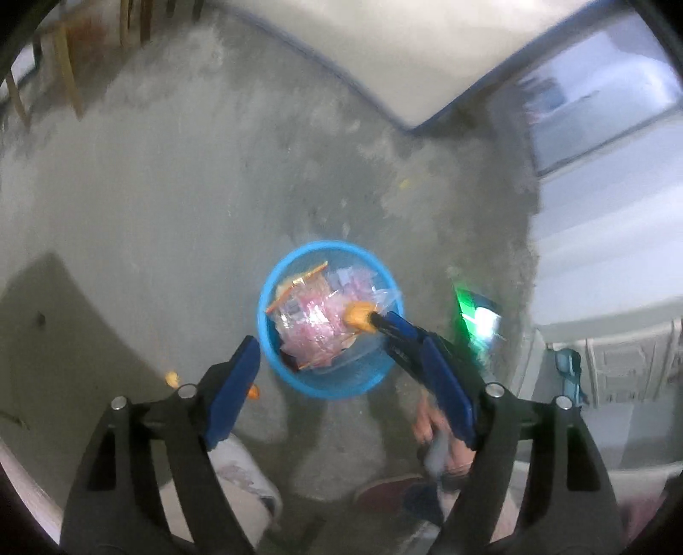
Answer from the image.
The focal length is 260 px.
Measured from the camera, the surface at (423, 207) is 85.2 centimetres away.
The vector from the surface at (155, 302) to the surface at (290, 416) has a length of 39.4 centimetres.
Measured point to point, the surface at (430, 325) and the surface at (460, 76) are 84.6 centimetres apart.
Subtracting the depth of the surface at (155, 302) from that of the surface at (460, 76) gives 18.0 centimetres.
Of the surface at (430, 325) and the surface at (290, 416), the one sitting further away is the surface at (430, 325).
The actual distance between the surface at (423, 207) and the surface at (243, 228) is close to 59.3 centimetres.
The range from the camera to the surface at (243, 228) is 57.6 centimetres.
